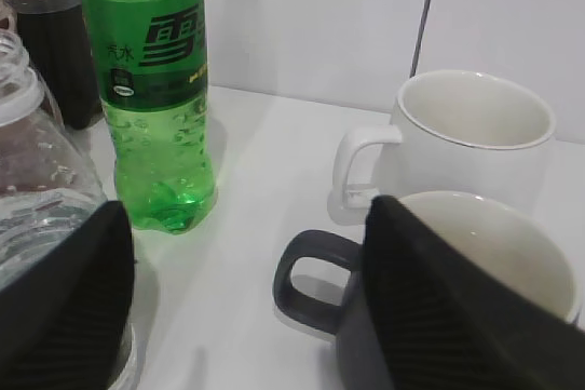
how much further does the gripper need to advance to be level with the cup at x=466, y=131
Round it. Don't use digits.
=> eight inches
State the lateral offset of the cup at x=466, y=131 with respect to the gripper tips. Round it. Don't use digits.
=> five inches right
